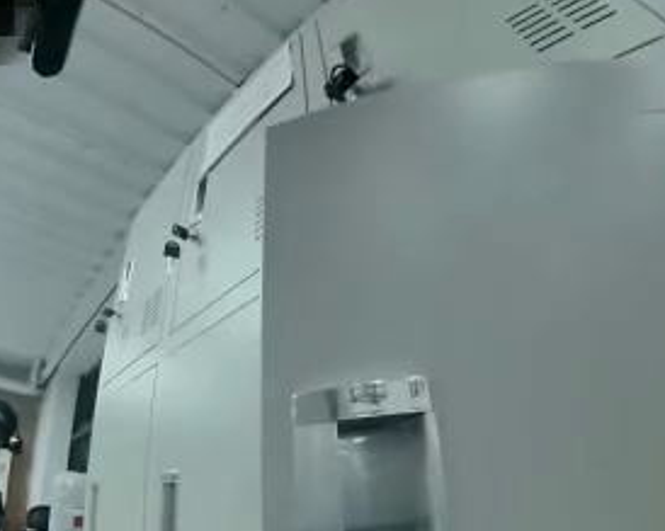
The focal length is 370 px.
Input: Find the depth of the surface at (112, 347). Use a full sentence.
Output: The photo places the surface at (112, 347) at a depth of 2.0 feet.
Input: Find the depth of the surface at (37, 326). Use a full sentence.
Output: The photo places the surface at (37, 326) at a depth of 10.1 feet.
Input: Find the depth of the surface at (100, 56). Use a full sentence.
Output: The photo places the surface at (100, 56) at a depth of 4.7 feet.
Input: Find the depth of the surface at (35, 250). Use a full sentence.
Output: The photo places the surface at (35, 250) at a depth of 7.5 feet.
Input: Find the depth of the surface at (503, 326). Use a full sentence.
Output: The photo places the surface at (503, 326) at a depth of 0.4 feet.
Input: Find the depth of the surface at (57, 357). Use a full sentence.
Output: The photo places the surface at (57, 357) at a depth of 10.9 feet.
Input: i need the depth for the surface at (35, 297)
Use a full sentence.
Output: The z-distance from the camera to the surface at (35, 297) is 8.9 feet.
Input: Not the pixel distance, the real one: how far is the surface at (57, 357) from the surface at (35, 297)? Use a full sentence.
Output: The estimated distance from the surface at (35, 297) to the surface at (57, 357) is 3.4 feet.
